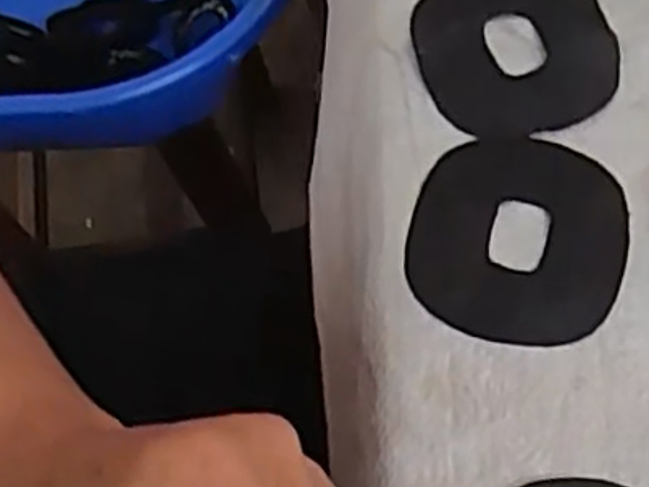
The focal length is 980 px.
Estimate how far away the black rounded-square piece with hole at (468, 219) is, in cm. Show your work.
Endpoints: (405, 242), (628, 242)
Physical size ≈ 8.1 cm
Size in pixels = 628 - 405 = 223 px
Distance = focal length · physical size / size in pixels = 980 · 8.1 / 223 = 35.6 cm
